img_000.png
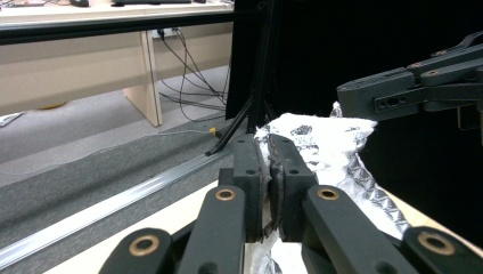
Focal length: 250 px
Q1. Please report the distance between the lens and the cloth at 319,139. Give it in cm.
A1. 10.9 cm

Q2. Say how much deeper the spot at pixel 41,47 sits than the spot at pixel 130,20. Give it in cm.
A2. 26.0 cm

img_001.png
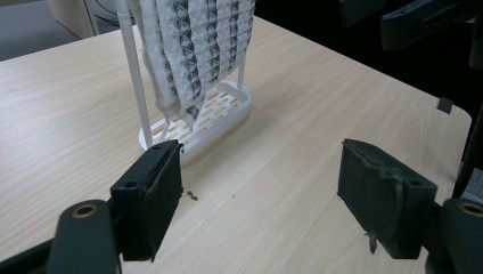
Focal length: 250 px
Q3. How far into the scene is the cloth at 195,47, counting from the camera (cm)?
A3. 19.3 cm

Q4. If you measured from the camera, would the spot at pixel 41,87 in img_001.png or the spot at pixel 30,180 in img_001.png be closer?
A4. the spot at pixel 30,180 in img_001.png

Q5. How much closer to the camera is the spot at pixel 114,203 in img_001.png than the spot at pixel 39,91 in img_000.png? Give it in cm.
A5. 110.9 cm

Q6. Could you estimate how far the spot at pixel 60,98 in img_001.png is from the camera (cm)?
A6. 33.1 cm

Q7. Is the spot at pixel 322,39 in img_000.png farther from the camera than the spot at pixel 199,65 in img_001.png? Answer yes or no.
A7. yes

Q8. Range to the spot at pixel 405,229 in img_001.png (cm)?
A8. 6.6 cm

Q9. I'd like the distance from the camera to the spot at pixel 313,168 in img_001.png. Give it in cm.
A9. 30.0 cm

